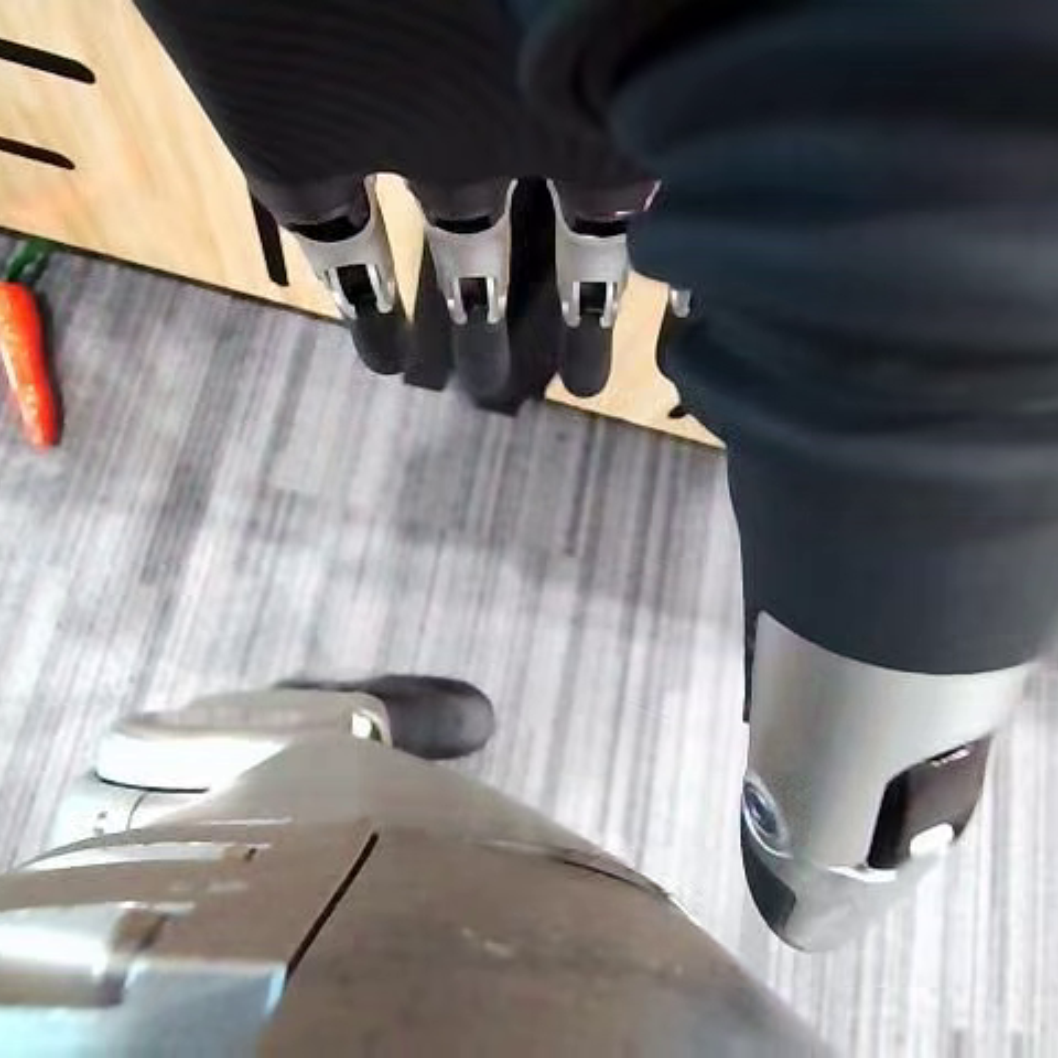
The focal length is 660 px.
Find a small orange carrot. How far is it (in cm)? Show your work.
Position in the image: (23, 364)
Edges: (15, 253), (25, 435)
Span in the image = sqrt((25 - 15)^2 + (435 - 253)^2) = 182 px
Real span: about 17.5 cm
Depth = focal length * real span / span in the image = 660 * 17.5 / 182 = 63.5 cm
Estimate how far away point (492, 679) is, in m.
0.619
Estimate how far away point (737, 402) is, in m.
0.068
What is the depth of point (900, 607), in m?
0.069
